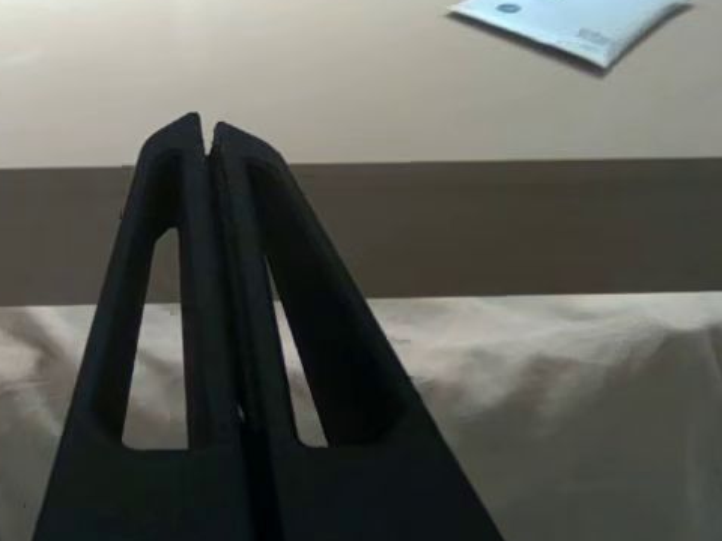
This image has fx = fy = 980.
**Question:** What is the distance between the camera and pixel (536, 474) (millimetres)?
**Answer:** 864 mm

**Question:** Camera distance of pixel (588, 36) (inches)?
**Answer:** 23.6 in

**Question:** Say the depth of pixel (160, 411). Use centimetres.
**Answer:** 76.8 cm

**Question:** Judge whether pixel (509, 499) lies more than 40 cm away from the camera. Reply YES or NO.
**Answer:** YES

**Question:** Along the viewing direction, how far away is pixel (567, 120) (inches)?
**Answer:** 21.3 in

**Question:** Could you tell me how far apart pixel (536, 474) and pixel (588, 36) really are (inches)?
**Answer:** 15.7 in

